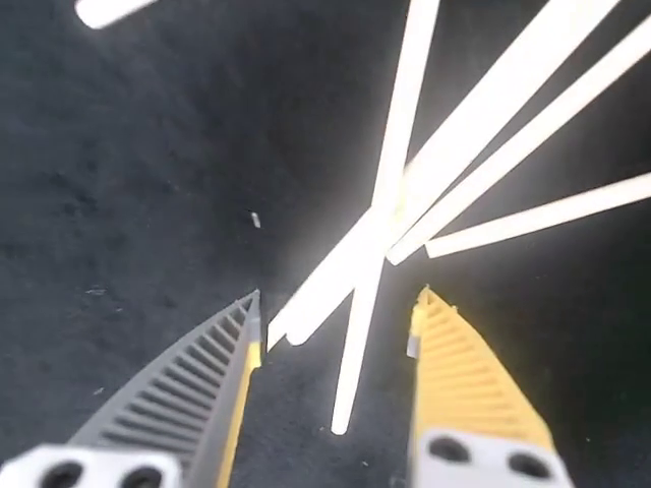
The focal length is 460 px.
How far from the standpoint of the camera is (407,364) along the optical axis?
13.8 centimetres

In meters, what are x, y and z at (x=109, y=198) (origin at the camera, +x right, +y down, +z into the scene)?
(-0.054, -0.010, 0.122)

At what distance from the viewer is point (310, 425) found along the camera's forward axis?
147mm

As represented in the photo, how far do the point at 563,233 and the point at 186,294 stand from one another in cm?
10.4

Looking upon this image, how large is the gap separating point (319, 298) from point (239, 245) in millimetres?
27

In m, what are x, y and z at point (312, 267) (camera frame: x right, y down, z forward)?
(0.000, 0.008, 0.128)

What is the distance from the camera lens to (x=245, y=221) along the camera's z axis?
4.89 inches

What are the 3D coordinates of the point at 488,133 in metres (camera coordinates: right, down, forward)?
(0.043, -0.026, 0.115)

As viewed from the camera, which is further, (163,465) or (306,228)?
(306,228)

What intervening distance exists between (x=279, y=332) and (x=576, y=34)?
10.7 centimetres

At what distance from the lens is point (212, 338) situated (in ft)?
0.348

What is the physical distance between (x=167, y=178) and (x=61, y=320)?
5.4cm

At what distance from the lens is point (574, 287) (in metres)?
0.129

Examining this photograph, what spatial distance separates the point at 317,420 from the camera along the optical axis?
14.6 centimetres

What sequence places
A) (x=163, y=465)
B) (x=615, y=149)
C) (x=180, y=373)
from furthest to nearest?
(x=615, y=149), (x=180, y=373), (x=163, y=465)

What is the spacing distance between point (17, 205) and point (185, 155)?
48 millimetres

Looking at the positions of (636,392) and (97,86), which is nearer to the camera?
(97,86)

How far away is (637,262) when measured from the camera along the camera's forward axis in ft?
0.412

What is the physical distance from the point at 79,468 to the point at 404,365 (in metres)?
0.093

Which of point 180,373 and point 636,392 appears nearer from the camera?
point 180,373

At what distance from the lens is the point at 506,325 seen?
0.437ft

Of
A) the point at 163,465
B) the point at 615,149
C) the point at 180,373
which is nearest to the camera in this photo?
the point at 163,465

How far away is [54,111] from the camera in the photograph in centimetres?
11.5
